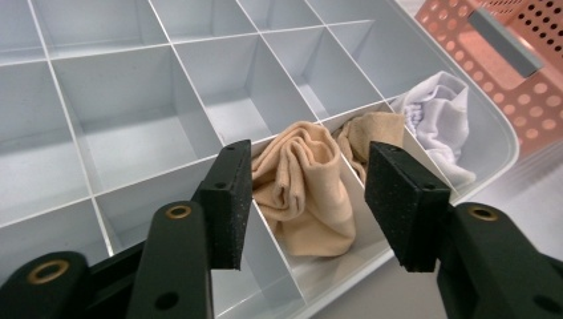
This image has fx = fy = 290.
Relative to the camera, point 546,222 sits at a depth of 27.7 cm.
The distance separating point 292,237 and point 110,152 is roughly 12.8 cm.
In the comparison between point 507,49 and point 13,95, the closer to the camera is point 13,95.
Point 473,106 has a depth from the camera of 21.3 cm.
Measured from the camera, point 292,237 sits behind point 175,209 by 10.5 cm.
